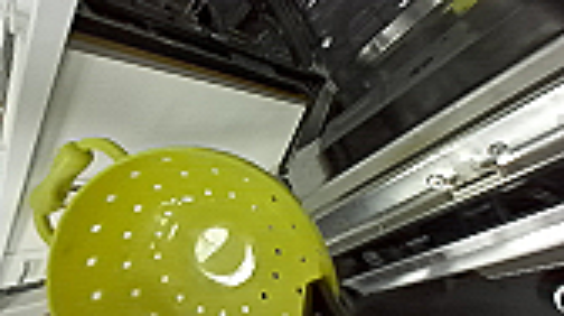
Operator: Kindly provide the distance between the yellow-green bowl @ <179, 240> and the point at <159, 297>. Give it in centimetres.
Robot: Close to 3.4 centimetres.
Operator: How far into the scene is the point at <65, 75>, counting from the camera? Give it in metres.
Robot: About 0.407 metres from the camera.
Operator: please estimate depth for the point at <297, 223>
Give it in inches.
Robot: 6.7 inches.
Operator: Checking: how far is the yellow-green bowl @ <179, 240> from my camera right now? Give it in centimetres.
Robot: That's 19.2 centimetres.
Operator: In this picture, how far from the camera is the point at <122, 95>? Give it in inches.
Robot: Its depth is about 18.7 inches.
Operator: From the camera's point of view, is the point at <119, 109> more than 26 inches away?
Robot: No
